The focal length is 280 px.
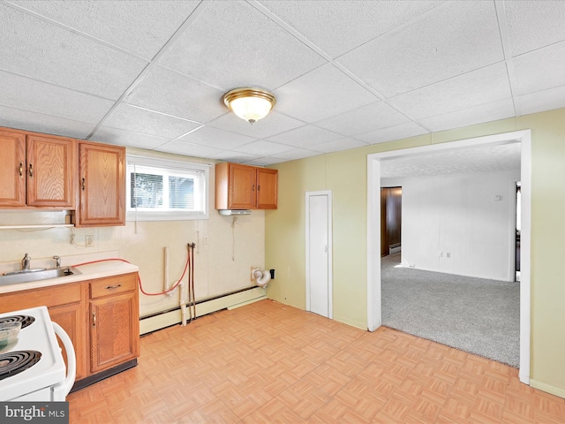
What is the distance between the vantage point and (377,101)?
205cm

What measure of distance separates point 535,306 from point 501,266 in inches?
168

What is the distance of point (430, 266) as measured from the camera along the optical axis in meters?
6.89

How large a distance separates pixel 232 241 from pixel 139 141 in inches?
79.2

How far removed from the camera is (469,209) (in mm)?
6281

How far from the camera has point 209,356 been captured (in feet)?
9.60

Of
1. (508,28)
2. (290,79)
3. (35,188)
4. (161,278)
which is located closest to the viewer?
(508,28)

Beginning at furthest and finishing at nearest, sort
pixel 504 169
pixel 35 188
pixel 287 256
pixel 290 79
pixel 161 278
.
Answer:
pixel 504 169, pixel 287 256, pixel 161 278, pixel 35 188, pixel 290 79

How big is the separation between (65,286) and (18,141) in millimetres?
1299

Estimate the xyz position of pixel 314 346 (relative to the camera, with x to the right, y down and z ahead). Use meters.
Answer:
(0.36, 1.52, 3.12)

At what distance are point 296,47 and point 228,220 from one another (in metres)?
3.30

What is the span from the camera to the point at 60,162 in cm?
257

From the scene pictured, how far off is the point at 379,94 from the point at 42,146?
2.88 m

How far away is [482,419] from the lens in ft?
6.61

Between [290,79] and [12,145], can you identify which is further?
[12,145]

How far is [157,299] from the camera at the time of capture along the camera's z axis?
364 centimetres

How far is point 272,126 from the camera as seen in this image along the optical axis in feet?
8.59

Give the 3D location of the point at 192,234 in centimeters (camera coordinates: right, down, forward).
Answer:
(-129, 32, 398)

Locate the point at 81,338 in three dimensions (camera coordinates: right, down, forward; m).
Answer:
(-1.75, 1.11, 2.41)

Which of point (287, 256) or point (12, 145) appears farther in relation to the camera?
point (287, 256)

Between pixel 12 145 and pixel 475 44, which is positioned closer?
pixel 475 44

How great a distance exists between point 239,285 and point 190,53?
3.74m

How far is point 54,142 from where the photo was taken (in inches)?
99.8
